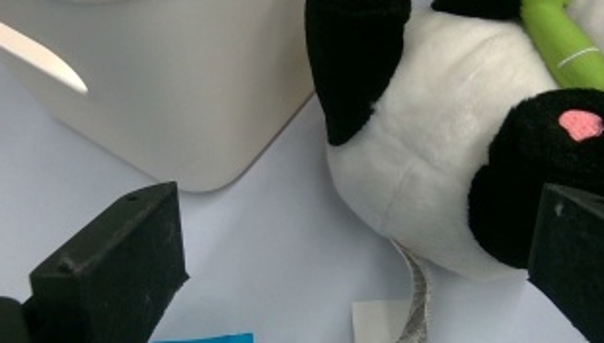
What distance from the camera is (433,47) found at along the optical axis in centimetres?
18.2

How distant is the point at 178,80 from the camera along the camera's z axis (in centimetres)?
16.9

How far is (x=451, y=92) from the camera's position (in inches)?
6.67

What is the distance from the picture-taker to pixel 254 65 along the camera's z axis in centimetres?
20.2

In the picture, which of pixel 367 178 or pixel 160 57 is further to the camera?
pixel 367 178

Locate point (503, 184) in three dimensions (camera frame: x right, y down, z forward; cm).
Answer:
(7.0, 0.4, 14.3)

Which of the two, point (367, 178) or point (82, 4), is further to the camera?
point (367, 178)

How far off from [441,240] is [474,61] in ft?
0.255

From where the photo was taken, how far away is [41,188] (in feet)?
0.890

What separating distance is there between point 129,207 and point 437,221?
0.133 m

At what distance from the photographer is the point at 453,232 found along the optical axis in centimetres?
17.9

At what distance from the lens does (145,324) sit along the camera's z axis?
8.1 centimetres

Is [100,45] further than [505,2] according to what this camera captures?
No

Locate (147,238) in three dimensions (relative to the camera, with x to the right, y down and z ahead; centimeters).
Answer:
(-2.9, 1.3, 8.2)

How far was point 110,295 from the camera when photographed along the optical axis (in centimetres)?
7.0

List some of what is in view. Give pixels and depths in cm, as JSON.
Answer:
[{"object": "fabric tag", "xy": [404, 326], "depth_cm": 22.0}, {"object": "panda", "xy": [433, 166], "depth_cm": 17.2}, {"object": "white bin", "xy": [149, 67], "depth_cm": 15.9}]

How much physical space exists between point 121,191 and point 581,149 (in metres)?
0.245

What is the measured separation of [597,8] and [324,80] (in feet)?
0.437
